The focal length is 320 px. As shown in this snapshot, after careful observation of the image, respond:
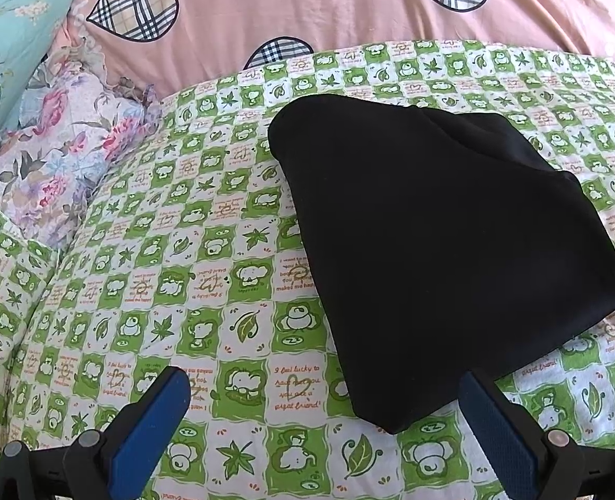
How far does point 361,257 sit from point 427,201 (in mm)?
61

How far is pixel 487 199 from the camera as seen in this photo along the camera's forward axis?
0.193m

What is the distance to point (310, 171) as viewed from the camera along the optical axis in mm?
254

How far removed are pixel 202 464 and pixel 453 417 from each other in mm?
162

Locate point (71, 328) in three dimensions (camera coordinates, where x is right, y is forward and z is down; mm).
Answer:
(-260, 277, 79)

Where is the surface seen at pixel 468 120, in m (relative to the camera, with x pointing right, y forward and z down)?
(0.150, 0.263, -0.126)

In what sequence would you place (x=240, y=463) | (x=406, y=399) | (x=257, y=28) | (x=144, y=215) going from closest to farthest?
(x=406, y=399), (x=240, y=463), (x=144, y=215), (x=257, y=28)

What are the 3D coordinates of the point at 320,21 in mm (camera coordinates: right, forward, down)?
(15, 425, -368)

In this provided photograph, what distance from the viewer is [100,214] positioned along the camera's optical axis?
40.8 cm

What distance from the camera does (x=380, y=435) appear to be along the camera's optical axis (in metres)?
0.162

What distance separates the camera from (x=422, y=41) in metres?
0.411

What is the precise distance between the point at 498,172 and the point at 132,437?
0.848 ft

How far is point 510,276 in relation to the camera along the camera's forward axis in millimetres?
160

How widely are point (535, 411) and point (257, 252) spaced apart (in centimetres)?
25.1

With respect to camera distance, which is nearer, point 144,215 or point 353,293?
point 353,293

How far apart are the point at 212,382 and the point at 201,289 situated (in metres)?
0.091

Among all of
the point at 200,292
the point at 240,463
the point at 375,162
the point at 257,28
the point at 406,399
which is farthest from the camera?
the point at 257,28

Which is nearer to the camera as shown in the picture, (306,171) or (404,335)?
(404,335)

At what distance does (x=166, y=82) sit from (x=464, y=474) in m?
0.673

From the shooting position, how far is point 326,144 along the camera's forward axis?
0.852 ft

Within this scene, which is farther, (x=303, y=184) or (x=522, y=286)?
(x=303, y=184)

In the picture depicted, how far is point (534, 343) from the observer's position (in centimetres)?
14.3

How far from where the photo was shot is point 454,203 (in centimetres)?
19.8
